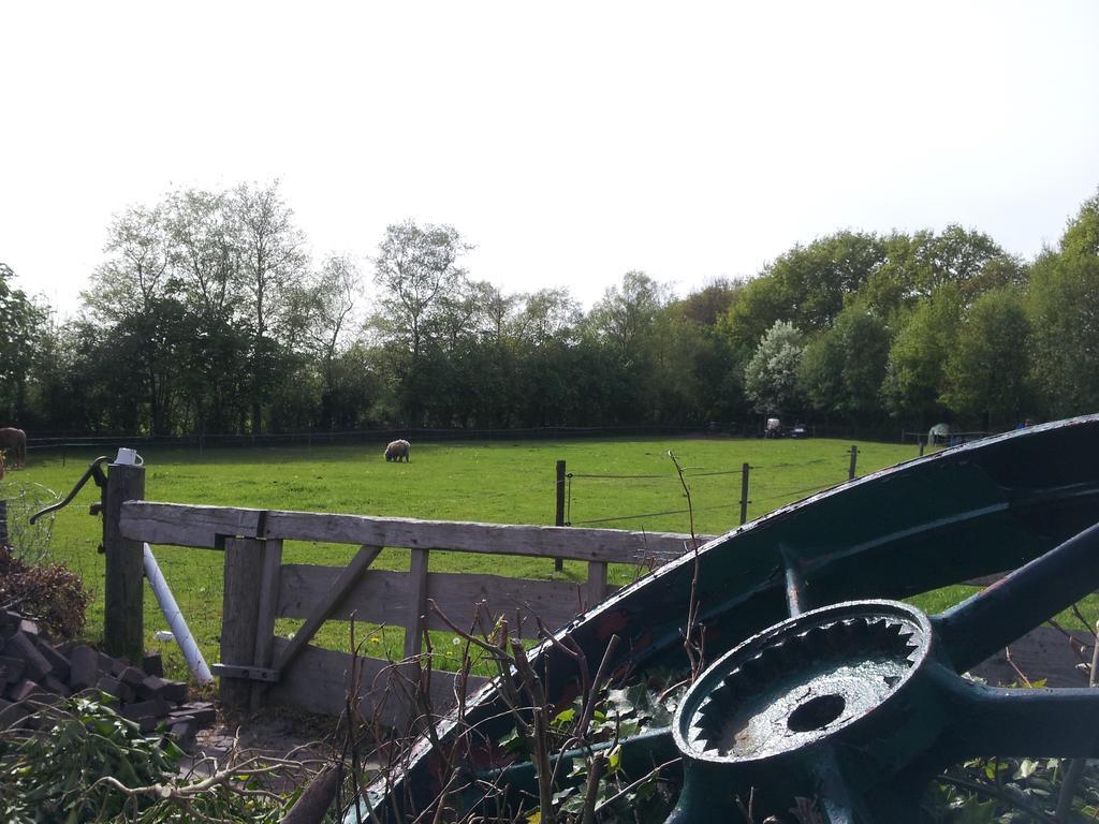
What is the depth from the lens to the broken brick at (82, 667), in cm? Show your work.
Opposite edges: (79, 643), (80, 690)
Real span across the view ≈ 27.5 cm
Span in pixels = sqrt((80 - 79)^2 + (690 - 643)^2) = 47 px
Focal length ≈ 960 px
Depth = focal length * real span / span in pixels = 960 * 27.5 / 47 = 561.7 cm
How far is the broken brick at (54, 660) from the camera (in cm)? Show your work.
Opposite edges: (40, 638), (67, 682)
Real span across the view ≈ 30.6 cm
Span in pixels = sqrt((67 - 40)^2 + (682 - 638)^2) = 52 px
Depth = focal length * real span / span in pixels = 960 * 30.6 / 52 = 564.9 cm
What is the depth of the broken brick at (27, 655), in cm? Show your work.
Opposite edges: (9, 637), (51, 673)
Real span across the view ≈ 32.0 cm
Span in pixels = sqrt((51 - 9)^2 + (673 - 637)^2) = 55 px
Depth = focal length * real span / span in pixels = 960 * 32.0 / 55 = 558.5 cm
